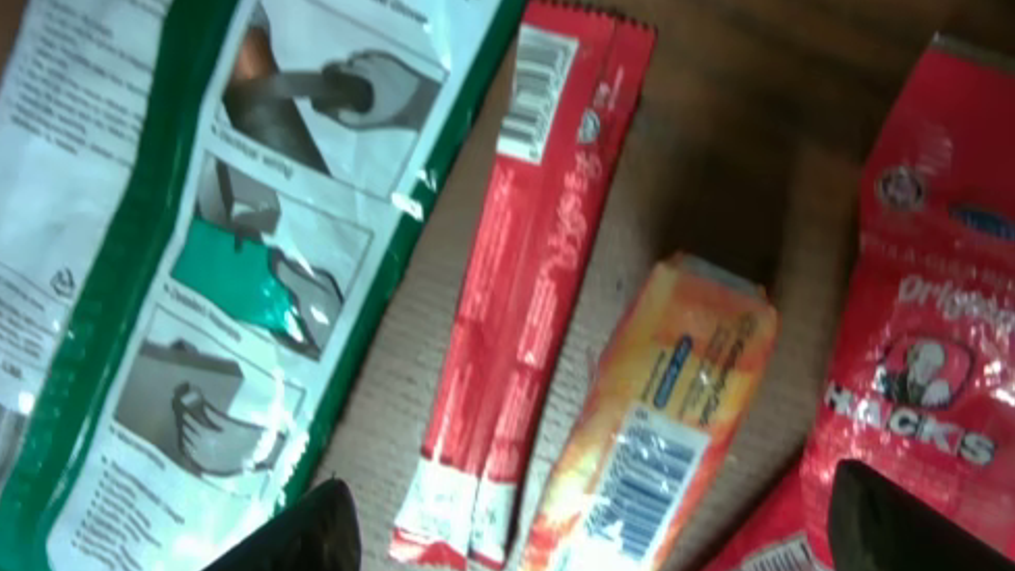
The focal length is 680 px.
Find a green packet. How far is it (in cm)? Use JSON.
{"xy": [258, 50], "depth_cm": 17.1}
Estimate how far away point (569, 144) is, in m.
0.167
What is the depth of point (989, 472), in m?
0.132
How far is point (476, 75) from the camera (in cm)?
17.4
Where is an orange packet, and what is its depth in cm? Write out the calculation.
Pixel: (681, 366)
Edge pixels: (579, 414), (713, 477)
Apparent size = sqrt((713 - 579)**2 + (477 - 414)**2) = 148 px
Actual size ~ 2.8 cm
Distance = focal length * actual size / apparent size = 680 * 2.8 / 148 = 12.9 cm
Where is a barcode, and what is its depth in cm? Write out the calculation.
Pixel: (549, 48)
Edge pixels: (513, 157), (550, 34)
Apparent size = sqrt((550 - 513)**2 + (157 - 34)**2) = 128 px
Actual size ~ 3.2 cm
Distance = focal length * actual size / apparent size = 680 * 3.2 / 128 = 17.0 cm
